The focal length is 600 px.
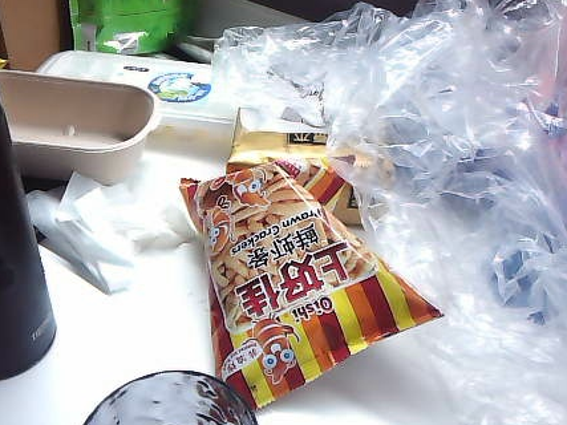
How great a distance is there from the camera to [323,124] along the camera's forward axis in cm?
52.0

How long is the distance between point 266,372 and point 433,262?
0.121 m

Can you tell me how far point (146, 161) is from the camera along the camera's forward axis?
565 mm

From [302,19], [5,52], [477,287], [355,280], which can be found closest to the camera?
[477,287]

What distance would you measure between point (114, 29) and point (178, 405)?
1.648 feet

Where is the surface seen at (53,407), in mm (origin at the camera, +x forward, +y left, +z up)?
(366, 138, -117)

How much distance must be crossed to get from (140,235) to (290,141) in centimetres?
14.3

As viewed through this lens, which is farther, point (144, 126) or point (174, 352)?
point (144, 126)

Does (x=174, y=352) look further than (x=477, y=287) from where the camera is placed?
Yes

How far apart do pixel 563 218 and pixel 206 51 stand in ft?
1.522

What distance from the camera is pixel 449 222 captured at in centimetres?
36.7

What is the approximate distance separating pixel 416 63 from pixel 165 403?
10.28 inches

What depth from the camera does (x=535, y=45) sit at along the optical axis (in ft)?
1.132

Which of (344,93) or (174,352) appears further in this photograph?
(344,93)

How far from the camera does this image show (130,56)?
2.141ft

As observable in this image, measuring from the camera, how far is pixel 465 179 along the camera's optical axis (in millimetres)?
363

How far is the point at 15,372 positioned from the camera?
0.378 m

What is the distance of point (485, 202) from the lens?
0.356 metres

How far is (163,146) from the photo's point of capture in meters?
0.583

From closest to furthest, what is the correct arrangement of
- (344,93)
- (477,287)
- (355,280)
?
(477,287)
(355,280)
(344,93)

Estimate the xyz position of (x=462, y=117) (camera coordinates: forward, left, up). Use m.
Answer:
(0.365, -0.109, 0.058)

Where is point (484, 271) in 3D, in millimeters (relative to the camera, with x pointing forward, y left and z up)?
(346, -114, -34)

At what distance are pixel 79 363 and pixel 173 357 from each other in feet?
0.195
